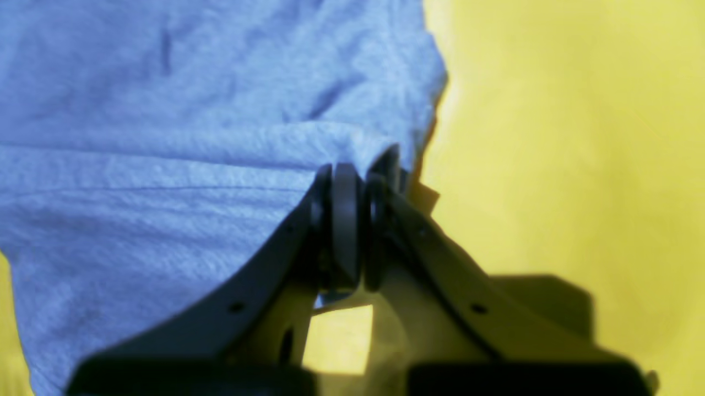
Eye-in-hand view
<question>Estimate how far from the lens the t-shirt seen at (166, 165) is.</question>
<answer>6.8 in</answer>
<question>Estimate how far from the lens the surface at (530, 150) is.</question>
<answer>6.1 in</answer>
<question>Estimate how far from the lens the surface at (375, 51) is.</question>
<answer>6.8 in</answer>
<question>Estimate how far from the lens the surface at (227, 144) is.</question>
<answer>6.7 in</answer>
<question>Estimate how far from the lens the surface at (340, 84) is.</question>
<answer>6.8 in</answer>
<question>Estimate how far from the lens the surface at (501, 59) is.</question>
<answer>6.6 in</answer>
